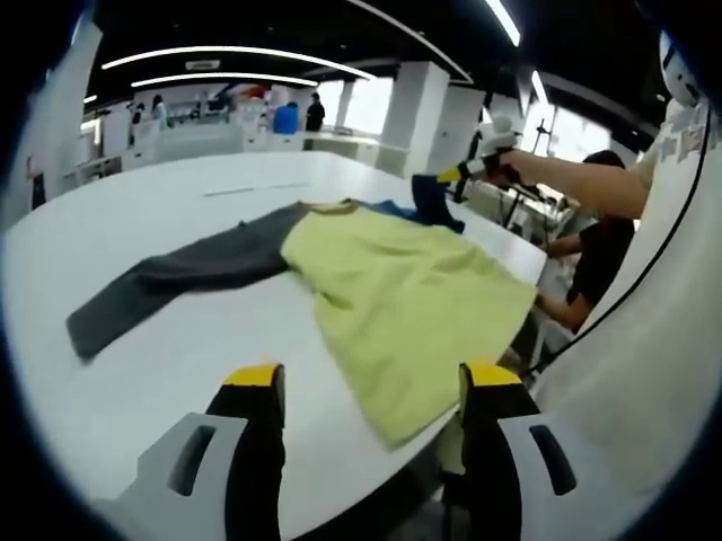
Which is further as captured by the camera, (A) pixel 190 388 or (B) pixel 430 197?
(B) pixel 430 197

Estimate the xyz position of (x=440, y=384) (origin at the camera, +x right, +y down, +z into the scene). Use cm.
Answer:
(6.2, 10.5, 18.8)

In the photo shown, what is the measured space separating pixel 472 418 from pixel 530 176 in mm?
458

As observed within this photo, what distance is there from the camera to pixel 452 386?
189mm

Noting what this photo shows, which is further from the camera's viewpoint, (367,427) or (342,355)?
(342,355)

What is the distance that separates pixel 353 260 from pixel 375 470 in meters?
0.242

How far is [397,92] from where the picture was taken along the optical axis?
362.6 cm

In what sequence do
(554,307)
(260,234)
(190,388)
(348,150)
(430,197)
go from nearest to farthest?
1. (190,388)
2. (260,234)
3. (430,197)
4. (554,307)
5. (348,150)

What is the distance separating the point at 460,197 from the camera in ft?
3.154

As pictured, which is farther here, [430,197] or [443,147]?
[443,147]

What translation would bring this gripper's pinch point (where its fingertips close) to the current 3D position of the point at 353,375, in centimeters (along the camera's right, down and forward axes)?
(-1.1, 3.9, 5.8)

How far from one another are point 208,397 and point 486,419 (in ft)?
0.605

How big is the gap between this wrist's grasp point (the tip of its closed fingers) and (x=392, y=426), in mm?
74

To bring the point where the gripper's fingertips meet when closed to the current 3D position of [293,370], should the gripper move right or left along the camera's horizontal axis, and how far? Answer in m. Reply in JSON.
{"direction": "left", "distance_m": 0.060}

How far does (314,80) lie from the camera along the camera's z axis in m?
5.049

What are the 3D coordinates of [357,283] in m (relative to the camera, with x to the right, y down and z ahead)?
(-0.015, 0.019, 0.271)

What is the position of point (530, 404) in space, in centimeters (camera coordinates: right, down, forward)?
(6.2, 5.3, 6.5)

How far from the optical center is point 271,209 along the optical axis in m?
0.426

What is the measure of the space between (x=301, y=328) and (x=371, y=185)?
0.599 m

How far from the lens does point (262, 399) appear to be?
7.4 cm

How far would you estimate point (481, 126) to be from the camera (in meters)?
0.374

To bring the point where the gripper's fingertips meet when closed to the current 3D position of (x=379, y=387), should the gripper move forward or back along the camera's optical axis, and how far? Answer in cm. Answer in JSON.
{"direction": "forward", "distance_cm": 5.1}

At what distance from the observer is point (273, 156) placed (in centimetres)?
88.6

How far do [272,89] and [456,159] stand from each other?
16.060 feet

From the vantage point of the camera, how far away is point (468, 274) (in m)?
0.358

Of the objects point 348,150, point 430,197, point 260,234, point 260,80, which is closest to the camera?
point 260,234

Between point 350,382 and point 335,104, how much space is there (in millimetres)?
6653
